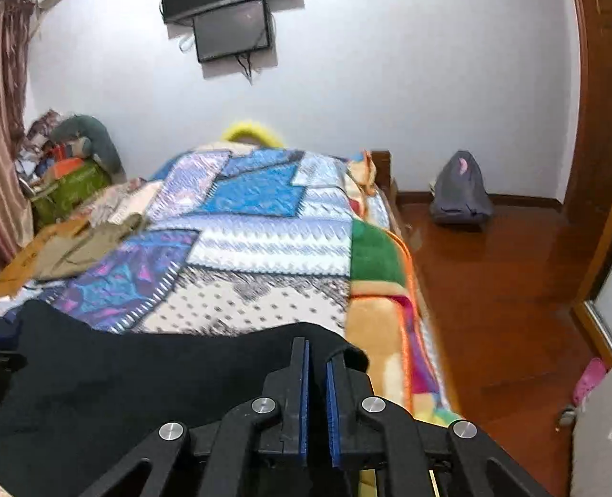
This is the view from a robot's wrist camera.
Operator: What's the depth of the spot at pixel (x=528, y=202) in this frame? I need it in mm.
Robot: 1653 mm
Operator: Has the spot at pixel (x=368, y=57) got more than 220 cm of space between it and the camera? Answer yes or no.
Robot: no
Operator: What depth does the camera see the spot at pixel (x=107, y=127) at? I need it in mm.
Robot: 1522 mm
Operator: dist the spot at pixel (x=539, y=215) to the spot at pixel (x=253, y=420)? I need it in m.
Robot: 2.222 m
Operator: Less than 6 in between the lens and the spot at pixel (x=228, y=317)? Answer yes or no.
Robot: no
